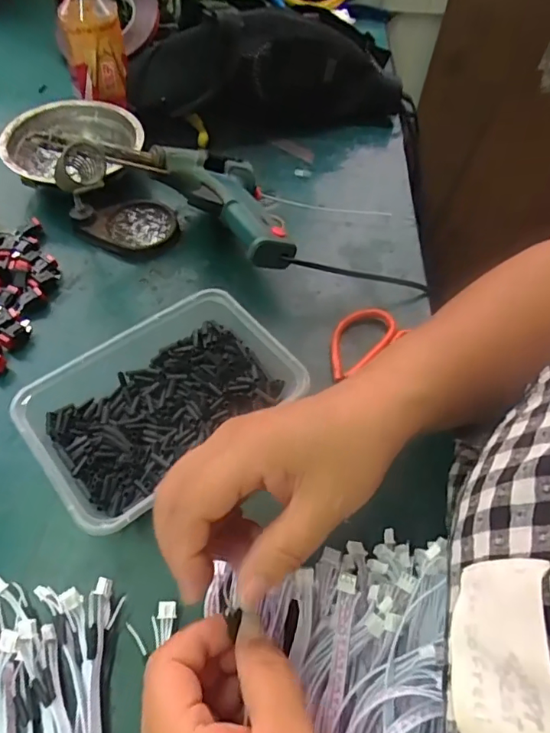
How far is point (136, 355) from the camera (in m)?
0.324
